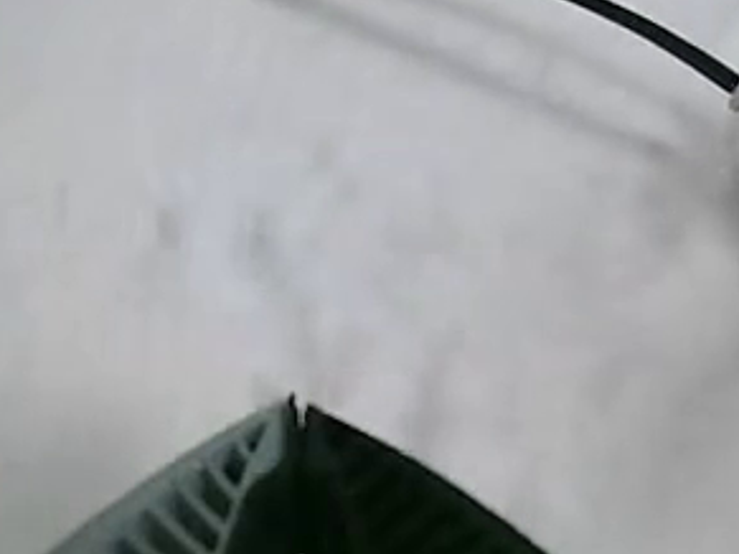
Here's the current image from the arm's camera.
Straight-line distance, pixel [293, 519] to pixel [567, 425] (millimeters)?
82 millimetres.

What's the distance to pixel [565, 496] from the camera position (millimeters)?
188 millimetres.

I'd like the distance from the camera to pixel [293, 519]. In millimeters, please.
121 millimetres.

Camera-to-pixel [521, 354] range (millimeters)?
198 millimetres.

